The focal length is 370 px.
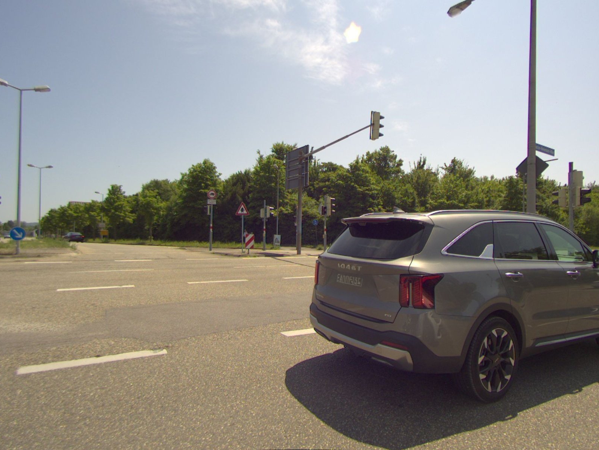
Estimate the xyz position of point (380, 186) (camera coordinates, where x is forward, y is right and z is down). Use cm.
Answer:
(3946, 868, -401)

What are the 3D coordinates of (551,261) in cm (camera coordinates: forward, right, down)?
(401, 276, 39)

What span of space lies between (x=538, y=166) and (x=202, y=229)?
4100cm

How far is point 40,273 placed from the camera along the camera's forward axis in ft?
34.2

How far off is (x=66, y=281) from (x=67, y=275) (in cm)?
138

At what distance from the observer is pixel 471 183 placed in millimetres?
44349

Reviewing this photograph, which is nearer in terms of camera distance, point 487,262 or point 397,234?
point 397,234

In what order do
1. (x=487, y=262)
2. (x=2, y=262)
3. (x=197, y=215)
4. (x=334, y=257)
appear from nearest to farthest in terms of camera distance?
(x=334, y=257)
(x=487, y=262)
(x=2, y=262)
(x=197, y=215)

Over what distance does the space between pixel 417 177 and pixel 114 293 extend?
3961 centimetres

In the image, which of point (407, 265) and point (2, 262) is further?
point (2, 262)

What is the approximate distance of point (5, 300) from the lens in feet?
23.2

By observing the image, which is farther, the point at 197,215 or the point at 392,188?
the point at 197,215

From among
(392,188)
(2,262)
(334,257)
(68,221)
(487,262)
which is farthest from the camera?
(68,221)

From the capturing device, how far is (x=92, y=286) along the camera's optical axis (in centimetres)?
860

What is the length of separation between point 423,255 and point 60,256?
16.9 meters

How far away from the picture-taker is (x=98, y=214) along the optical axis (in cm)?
6115

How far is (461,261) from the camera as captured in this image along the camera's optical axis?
10.5 ft

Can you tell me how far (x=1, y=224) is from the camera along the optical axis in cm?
1642

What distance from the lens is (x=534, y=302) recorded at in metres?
3.68

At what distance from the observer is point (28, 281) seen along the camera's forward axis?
9.25 m

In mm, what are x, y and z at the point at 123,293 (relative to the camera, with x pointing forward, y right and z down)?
(7932, -3758, 1411)

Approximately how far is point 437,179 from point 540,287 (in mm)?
46479

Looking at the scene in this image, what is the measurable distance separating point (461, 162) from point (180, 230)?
4181 centimetres
